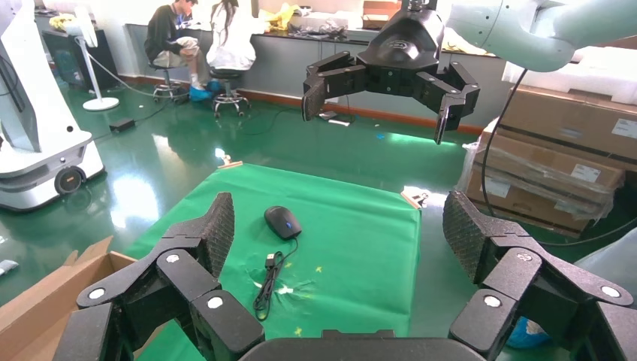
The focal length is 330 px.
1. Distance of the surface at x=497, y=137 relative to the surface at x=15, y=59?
approx. 2.65 metres
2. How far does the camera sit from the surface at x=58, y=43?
approx. 3.58 metres
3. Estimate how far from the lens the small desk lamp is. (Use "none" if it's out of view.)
none
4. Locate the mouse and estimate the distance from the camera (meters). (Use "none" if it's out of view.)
x=282, y=222, 0.73 metres
